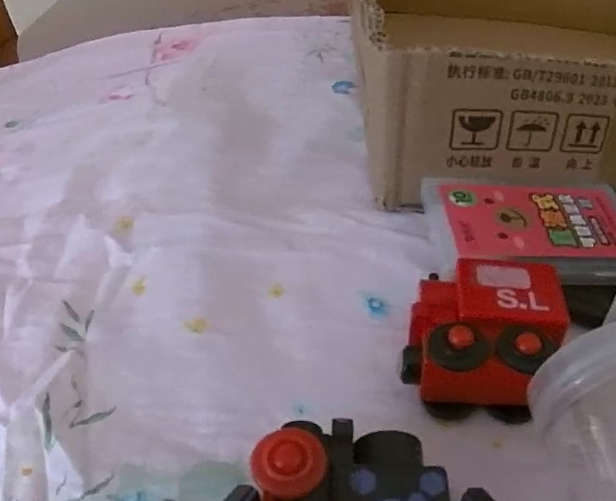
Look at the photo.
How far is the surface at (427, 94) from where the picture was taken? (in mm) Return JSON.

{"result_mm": 210}

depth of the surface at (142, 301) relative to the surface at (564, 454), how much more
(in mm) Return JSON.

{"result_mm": 57}

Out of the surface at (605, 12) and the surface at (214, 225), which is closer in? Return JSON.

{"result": "surface at (214, 225)"}

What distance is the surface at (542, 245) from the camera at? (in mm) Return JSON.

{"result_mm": 204}

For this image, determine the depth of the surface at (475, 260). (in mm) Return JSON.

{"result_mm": 190}

